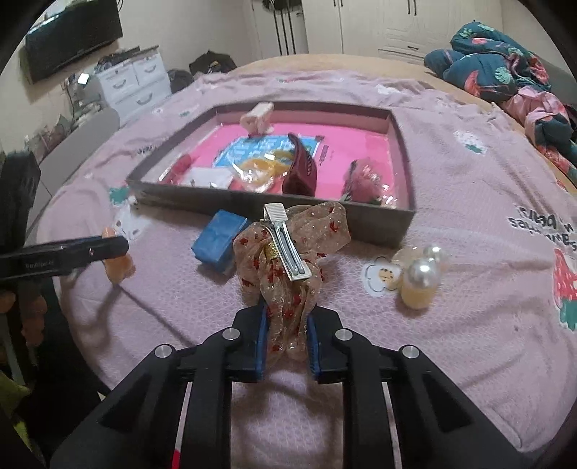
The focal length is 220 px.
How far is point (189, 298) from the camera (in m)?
0.150
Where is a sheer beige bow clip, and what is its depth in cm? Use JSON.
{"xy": [288, 252], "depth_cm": 10.2}
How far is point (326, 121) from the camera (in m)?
0.306
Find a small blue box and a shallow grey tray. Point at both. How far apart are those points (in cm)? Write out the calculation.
Small blue box: pixel (218, 239), depth ≈ 15.4 cm
Shallow grey tray: pixel (405, 169), depth ≈ 17.8 cm
Gap across the image ≈ 17.2 cm
Depth gap = 17.8 − 15.4 = 2.4 cm
Straight-line distance = √(gap across the image² + depth gap²) = √(17.2² + 2.4²) = 17.4 cm
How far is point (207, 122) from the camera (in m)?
0.332
